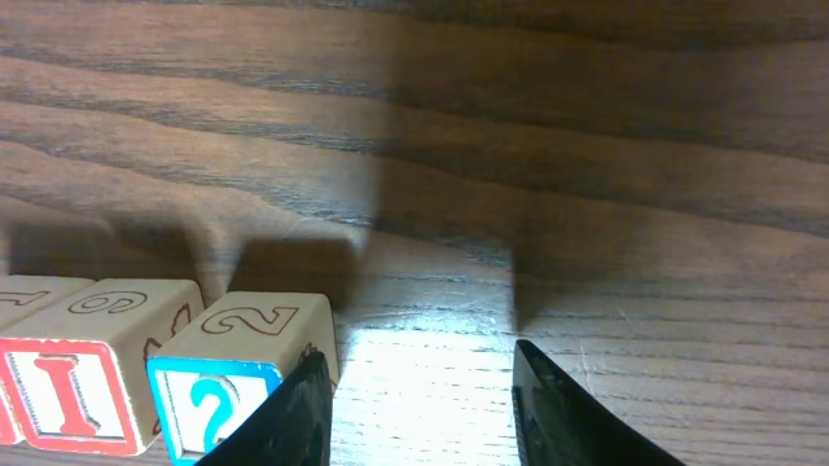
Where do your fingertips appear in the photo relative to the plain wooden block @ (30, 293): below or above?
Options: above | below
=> below
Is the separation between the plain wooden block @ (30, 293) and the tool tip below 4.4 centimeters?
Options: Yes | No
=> No
